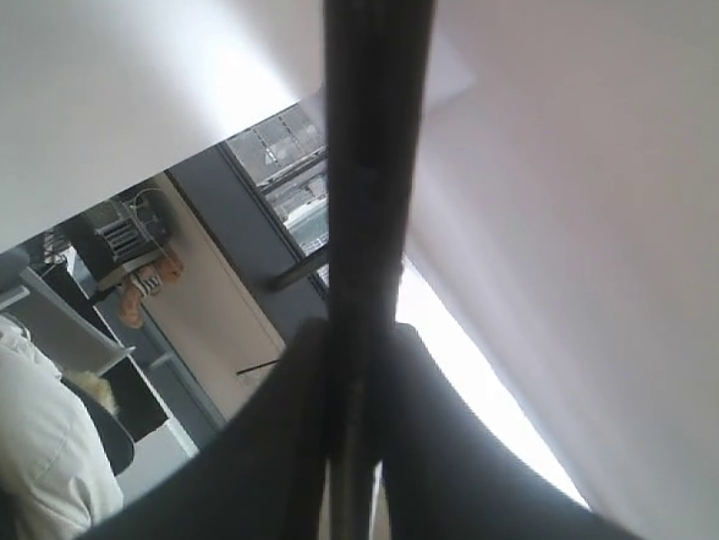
Question: Give me the depth of the point at (660, 490).
A: 37.9 inches
B: 24.5 inches
C: 15.8 inches
D: 58.7 inches
Answer: B

Question: Looking at this photo, what's the depth of the point at (576, 130)?
A: 8.2 inches
B: 15.4 inches
Answer: B

Question: Camera-to-point at (623, 14) range?
A: 3.3 inches
B: 6.4 inches
C: 1.7 inches
D: 12.4 inches
Answer: D

